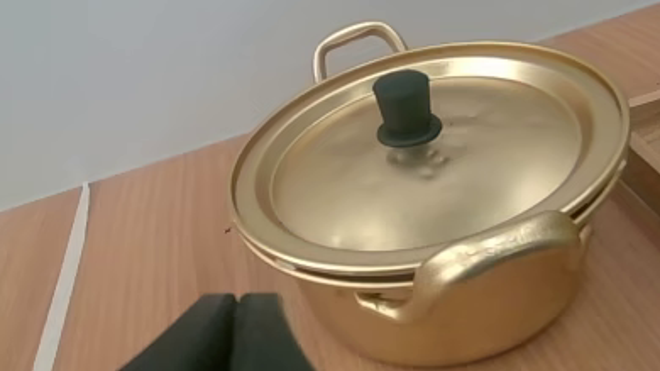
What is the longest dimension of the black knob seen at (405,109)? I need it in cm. It's 3.2 cm long.
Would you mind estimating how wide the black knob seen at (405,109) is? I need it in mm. I'd say 20 mm.
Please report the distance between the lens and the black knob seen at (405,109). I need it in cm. The camera is 26.7 cm from the black knob seen at (405,109).
